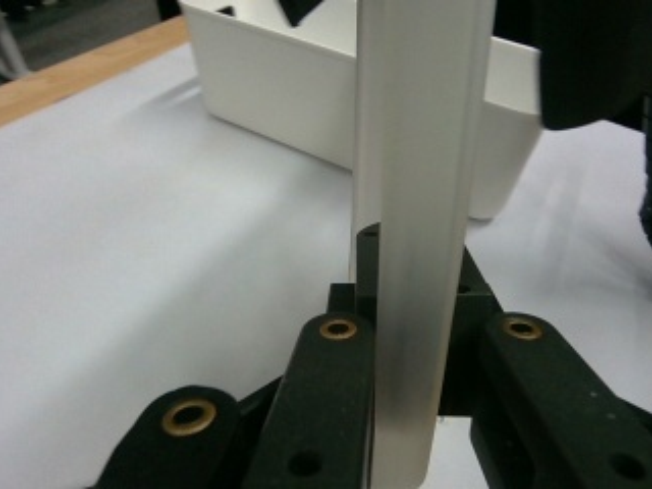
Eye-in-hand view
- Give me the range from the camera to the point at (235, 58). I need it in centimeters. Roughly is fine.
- 33 cm
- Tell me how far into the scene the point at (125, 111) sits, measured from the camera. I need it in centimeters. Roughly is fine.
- 40 cm
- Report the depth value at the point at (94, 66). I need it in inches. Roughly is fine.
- 19 in
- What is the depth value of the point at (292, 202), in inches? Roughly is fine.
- 13 in
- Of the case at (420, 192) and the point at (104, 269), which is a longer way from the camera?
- The point at (104, 269)
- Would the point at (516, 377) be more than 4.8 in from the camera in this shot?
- No
